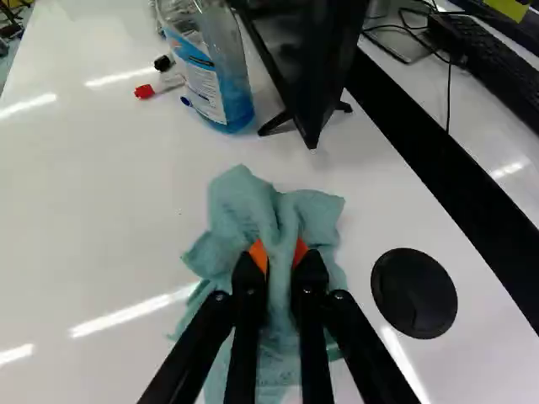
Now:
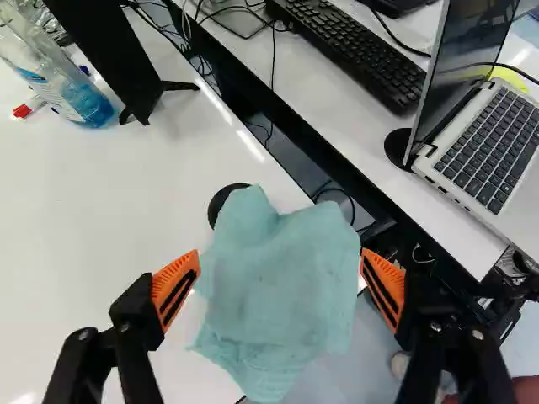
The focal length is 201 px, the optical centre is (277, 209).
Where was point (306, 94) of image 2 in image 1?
[490, 146]
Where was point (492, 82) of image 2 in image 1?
out of view
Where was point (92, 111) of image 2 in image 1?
[239, 114]
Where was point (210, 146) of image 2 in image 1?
[371, 187]
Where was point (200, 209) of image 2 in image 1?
[363, 275]
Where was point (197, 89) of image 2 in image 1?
[349, 111]
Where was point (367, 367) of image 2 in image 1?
out of view
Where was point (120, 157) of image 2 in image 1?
[258, 177]
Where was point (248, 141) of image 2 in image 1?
[419, 192]
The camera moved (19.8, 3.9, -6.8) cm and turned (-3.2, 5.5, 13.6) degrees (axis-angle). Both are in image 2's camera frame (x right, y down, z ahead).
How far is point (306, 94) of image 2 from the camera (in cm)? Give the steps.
In image 1: (490, 146)
Lens distortion: too large to triangulate
Depth ≈ 37.4 cm
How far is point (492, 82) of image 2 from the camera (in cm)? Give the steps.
In image 1: out of view, so can't triangulate
Depth ≈ 36.8 cm
